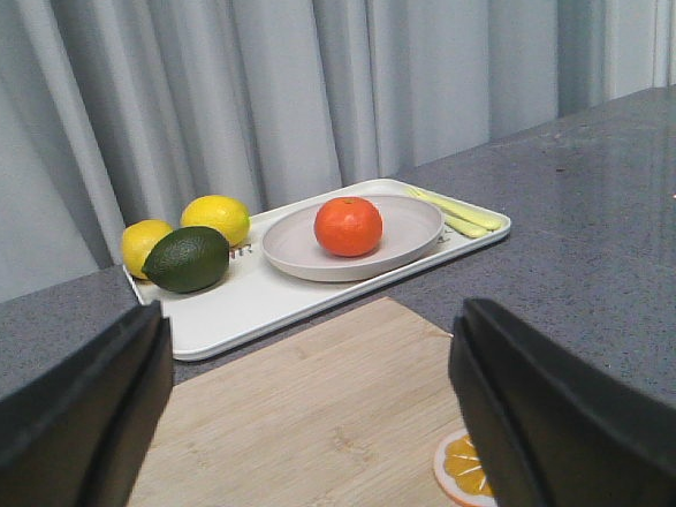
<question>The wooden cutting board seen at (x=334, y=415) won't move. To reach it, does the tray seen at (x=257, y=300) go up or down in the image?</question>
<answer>Down.</answer>
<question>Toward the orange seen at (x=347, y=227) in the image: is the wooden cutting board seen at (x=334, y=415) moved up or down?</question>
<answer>Up.</answer>
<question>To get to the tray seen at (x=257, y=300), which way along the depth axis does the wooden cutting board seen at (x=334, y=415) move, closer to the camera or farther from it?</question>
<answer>Farther.</answer>
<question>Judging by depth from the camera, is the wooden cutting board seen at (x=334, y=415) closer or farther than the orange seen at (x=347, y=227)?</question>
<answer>Closer.</answer>
